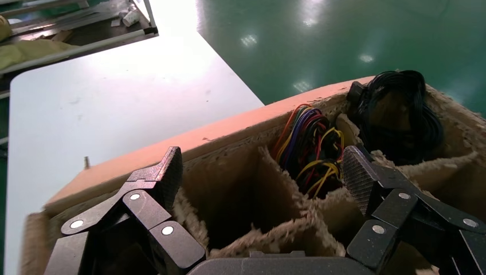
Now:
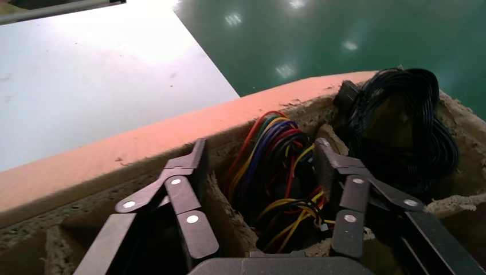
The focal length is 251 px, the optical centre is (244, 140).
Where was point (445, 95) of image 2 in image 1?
[432, 89]
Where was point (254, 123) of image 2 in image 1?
[291, 113]
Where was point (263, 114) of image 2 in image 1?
[297, 107]
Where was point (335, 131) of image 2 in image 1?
[349, 118]
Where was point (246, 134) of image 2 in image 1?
[286, 121]
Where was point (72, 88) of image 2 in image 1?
[126, 107]
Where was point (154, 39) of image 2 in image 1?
[190, 63]
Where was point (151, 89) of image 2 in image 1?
[191, 104]
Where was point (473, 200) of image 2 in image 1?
[454, 160]
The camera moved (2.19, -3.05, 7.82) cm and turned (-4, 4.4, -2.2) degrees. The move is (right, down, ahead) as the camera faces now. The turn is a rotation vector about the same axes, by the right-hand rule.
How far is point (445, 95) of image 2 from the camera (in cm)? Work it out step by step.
Match in image 1: (432, 89)
Lens distortion: small
With the camera's turn undone = (432, 89) rotated by (4, -4.4, 2.2) degrees = (408, 80)
Disparity in x = 408 − 445 = -37 px
Pixels from centre = 408 − 244 = 164 px
Depth = (focal length × move right − pixels from centre × move ahead) / disparity = (251 × 2.19 − 164 × 7.82) / (-37) = (549.69 − 1282.48) / (-37) = -732.79 / (-37) = 19.8 cm
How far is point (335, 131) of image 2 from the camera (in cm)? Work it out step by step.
Match in image 1: (349, 118)
Lens distortion: small
With the camera's turn undone = (349, 118) rotated by (4, -4.4, 2.2) degrees = (329, 105)
Disparity in y = 105 − 131 = -26 px
Pixels from centre = 105 − 140 = -35 px
Depth = (focal length × move down − pixels from centre × move ahead) / disparity = (251 × (-3.05) − (-35) × 7.82) / (-26) = (-765.55 − (-273.7)) / (-26) = -491.85 / (-26) = 18.9 cm
